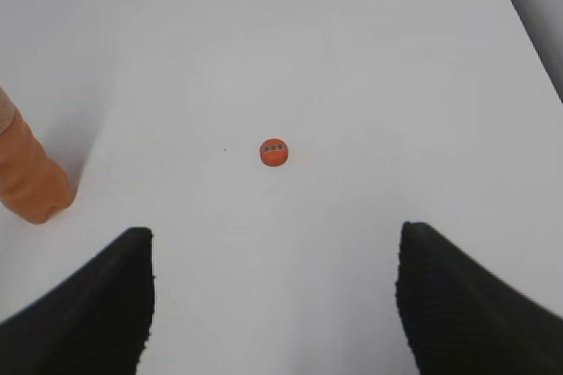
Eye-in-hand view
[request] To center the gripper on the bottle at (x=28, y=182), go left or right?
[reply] left
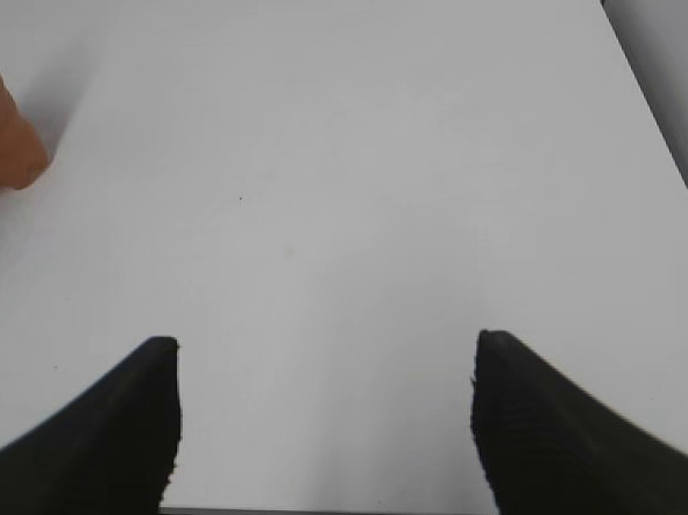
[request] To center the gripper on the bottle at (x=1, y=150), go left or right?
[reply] left
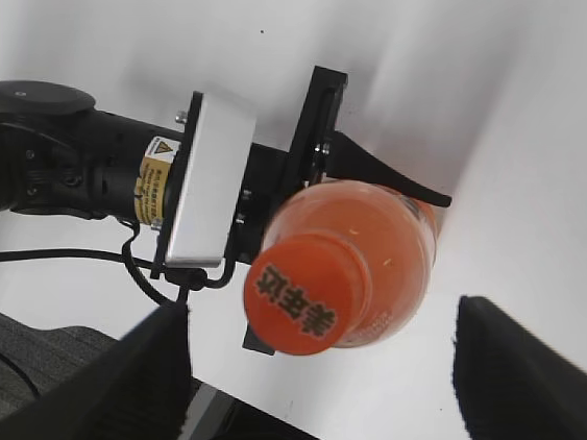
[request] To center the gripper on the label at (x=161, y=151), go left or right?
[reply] left
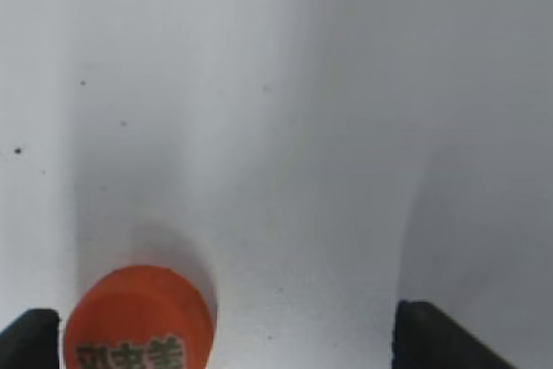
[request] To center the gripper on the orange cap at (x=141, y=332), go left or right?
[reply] left
